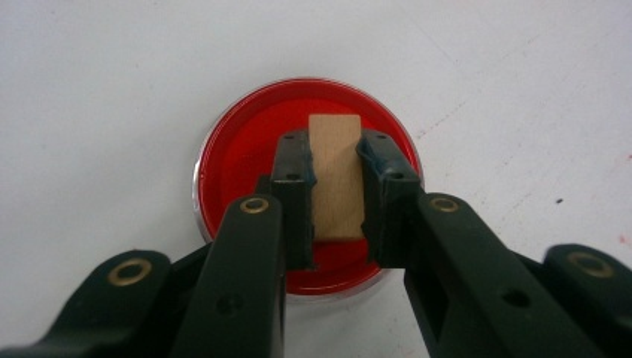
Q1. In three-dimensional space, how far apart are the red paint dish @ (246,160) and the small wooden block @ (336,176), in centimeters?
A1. ~3.3 cm

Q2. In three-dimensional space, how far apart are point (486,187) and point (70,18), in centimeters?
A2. ~18.4 cm

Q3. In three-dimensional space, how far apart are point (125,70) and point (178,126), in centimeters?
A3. ~3.3 cm

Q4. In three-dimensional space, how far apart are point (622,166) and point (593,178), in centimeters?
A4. ~1.5 cm

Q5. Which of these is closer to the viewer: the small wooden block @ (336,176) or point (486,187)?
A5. the small wooden block @ (336,176)

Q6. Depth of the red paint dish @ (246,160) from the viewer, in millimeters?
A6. ~112 mm

